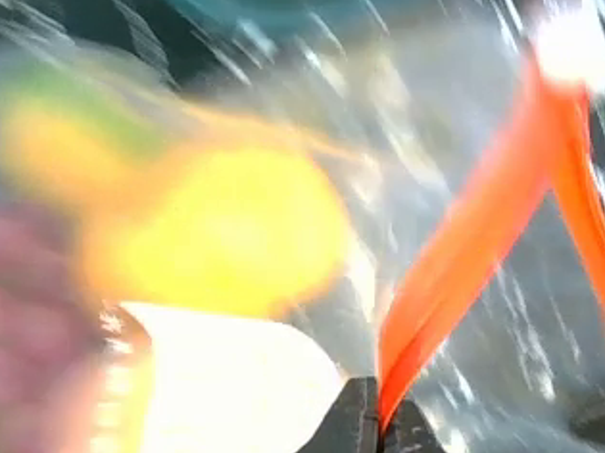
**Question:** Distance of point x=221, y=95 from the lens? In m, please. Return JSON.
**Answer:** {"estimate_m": 0.44}

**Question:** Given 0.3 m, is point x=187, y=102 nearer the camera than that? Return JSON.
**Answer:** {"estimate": false}

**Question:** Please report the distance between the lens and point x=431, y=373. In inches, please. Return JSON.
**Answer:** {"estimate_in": 18}

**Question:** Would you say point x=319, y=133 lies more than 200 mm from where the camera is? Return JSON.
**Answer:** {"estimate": true}

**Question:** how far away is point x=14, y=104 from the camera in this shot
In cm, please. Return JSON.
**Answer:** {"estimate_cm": 40}

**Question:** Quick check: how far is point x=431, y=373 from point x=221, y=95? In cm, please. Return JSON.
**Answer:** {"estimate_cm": 21}

